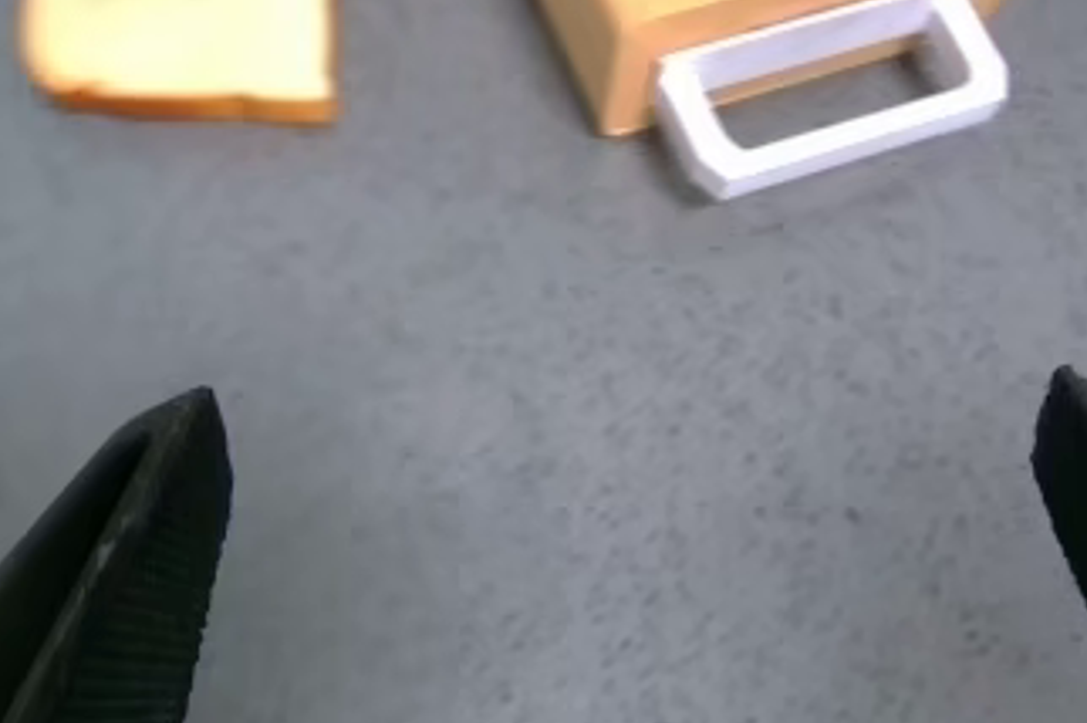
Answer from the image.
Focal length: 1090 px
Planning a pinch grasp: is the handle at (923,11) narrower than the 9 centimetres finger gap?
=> yes
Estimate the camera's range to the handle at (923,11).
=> 18.6 inches
